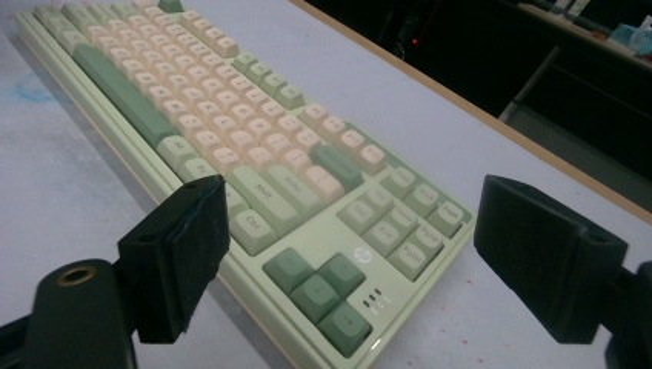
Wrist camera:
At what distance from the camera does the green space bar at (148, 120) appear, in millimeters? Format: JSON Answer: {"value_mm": 207}
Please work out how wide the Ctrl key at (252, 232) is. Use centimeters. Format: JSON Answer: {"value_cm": 2.1}
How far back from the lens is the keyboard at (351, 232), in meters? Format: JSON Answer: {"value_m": 0.193}
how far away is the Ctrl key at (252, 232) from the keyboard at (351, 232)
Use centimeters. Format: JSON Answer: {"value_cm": 5.7}
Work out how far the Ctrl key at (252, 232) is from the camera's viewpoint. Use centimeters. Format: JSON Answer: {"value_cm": 16.8}
